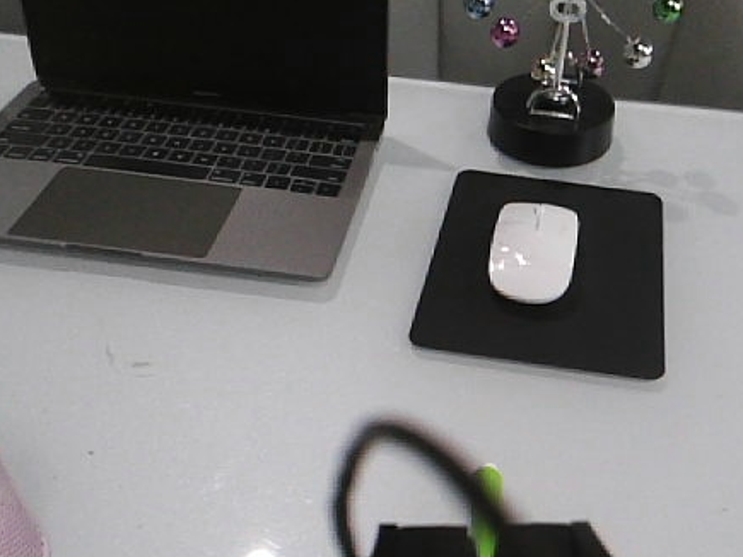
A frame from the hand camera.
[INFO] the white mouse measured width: 5.7 centimeters
